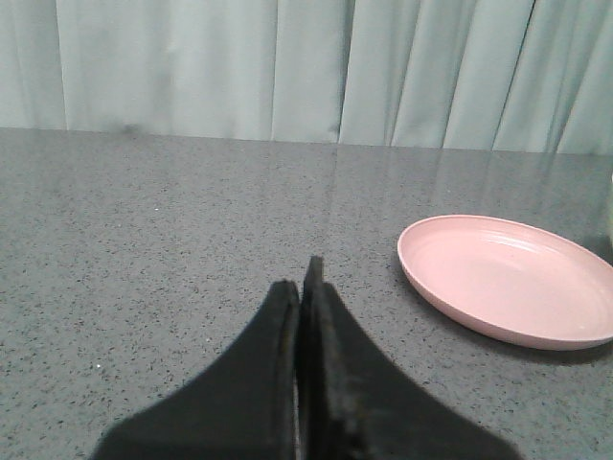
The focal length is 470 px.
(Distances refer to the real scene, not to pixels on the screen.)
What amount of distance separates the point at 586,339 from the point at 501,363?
6.1cm

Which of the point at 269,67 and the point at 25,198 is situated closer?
the point at 25,198

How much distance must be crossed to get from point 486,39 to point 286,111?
0.338 metres

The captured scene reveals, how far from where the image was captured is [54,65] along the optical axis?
704 mm

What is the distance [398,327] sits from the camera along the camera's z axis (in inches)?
14.56

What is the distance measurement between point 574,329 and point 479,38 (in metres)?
0.530

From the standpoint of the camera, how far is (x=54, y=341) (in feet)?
1.067

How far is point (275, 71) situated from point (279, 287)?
66.0 cm

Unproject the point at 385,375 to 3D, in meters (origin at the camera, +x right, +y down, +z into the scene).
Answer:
(0.013, 0.027, 0.076)

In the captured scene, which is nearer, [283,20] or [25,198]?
[25,198]

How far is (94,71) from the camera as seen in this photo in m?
0.714

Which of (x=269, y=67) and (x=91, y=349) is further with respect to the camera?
(x=269, y=67)

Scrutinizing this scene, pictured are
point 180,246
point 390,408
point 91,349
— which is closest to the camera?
point 390,408

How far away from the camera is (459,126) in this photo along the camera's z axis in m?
0.825

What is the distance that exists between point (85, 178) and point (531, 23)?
0.703 metres

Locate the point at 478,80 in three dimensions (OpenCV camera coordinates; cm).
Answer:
(28.5, -21.4, 78.6)

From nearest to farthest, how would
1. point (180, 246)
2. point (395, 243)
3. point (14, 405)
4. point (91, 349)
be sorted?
point (14, 405)
point (91, 349)
point (180, 246)
point (395, 243)

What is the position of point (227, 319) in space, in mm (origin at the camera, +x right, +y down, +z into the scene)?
(-61, 85, 362)

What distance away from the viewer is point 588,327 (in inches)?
14.86

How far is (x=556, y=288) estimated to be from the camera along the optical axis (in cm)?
43.2

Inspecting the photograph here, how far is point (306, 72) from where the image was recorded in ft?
2.428

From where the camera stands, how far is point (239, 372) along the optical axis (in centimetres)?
7.5

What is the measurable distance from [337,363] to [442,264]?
398 mm
